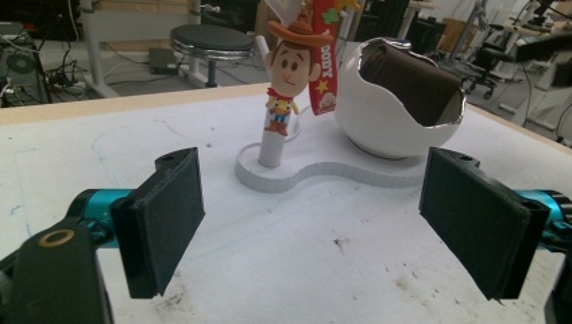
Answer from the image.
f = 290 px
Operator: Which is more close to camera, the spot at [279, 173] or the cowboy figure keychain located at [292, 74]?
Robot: The cowboy figure keychain located at [292, 74].
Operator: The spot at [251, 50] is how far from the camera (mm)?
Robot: Around 1122mm.
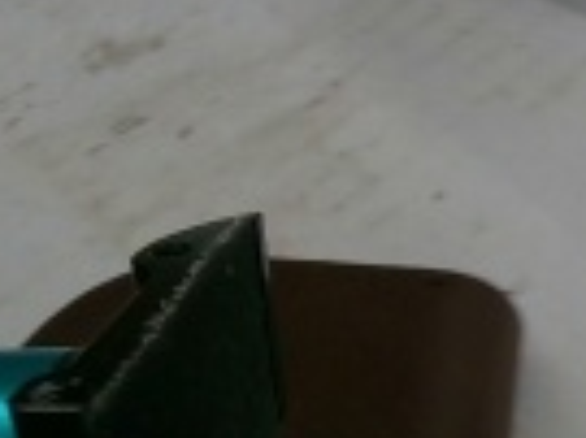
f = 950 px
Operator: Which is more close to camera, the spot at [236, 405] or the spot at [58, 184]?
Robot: The spot at [236, 405].
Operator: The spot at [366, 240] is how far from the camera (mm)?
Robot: Around 200mm.
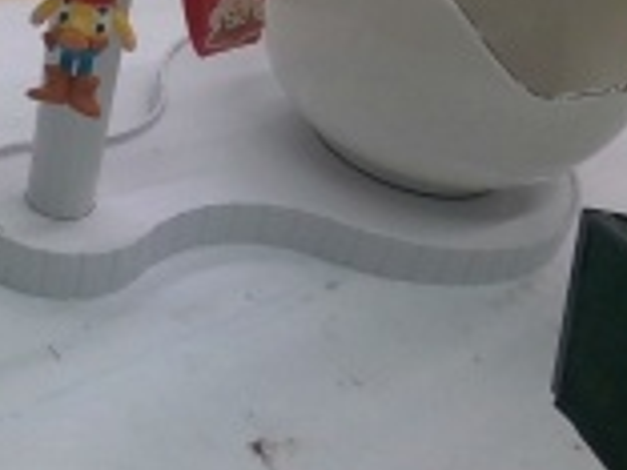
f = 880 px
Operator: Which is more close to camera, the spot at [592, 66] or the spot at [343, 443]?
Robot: The spot at [343, 443].
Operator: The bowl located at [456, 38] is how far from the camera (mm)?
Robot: Around 255mm.
